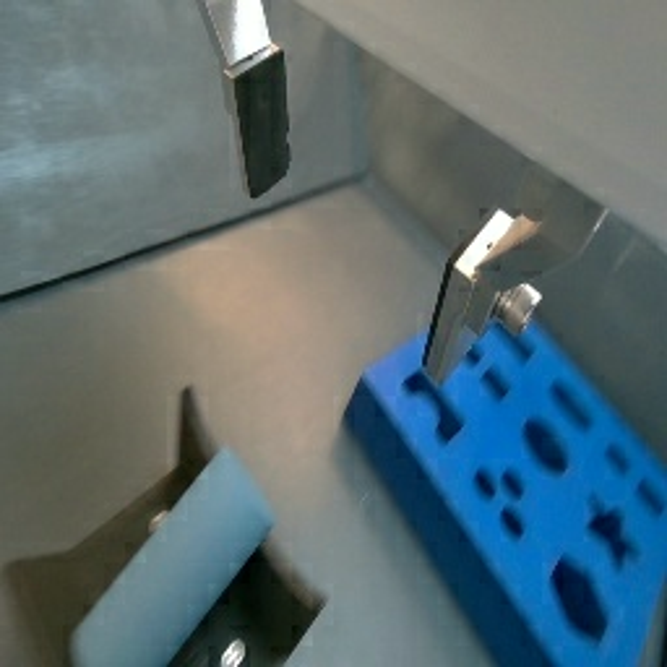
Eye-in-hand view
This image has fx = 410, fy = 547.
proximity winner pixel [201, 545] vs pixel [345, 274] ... Pixel [201, 545]
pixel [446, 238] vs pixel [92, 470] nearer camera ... Pixel [92, 470]
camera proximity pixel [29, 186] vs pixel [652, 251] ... Pixel [29, 186]
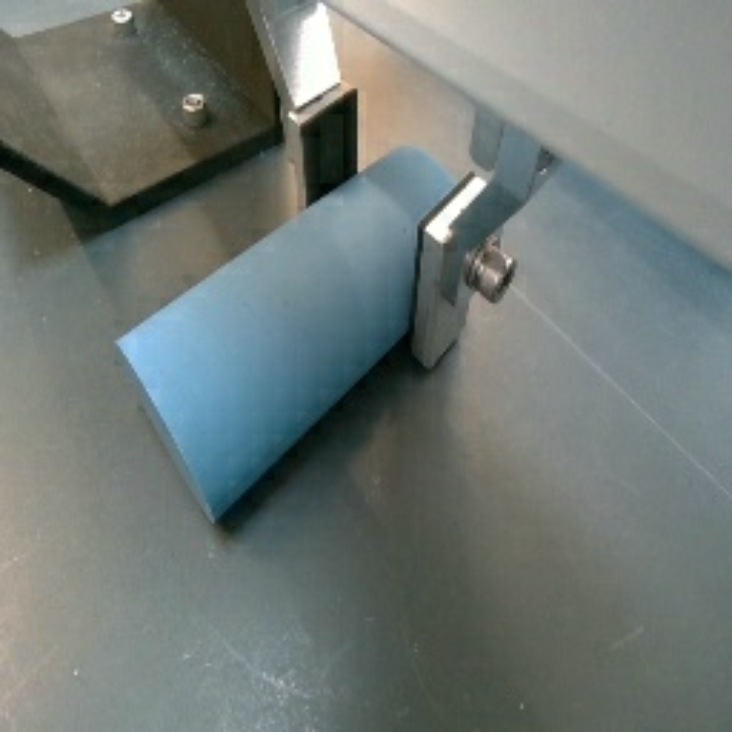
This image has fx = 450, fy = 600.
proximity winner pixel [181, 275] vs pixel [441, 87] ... Pixel [181, 275]
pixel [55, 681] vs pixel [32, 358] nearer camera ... Pixel [55, 681]
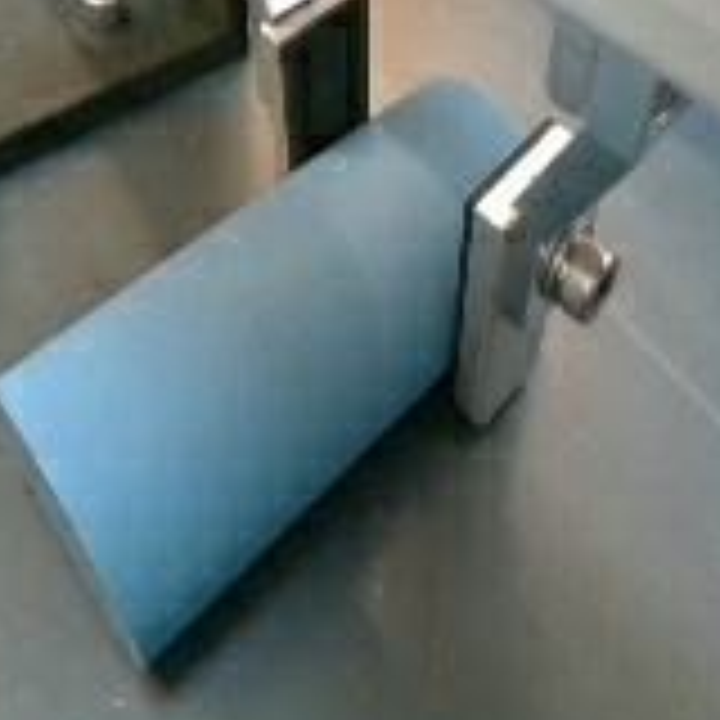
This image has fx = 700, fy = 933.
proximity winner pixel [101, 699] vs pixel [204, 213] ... Pixel [101, 699]
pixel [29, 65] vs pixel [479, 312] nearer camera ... Pixel [479, 312]
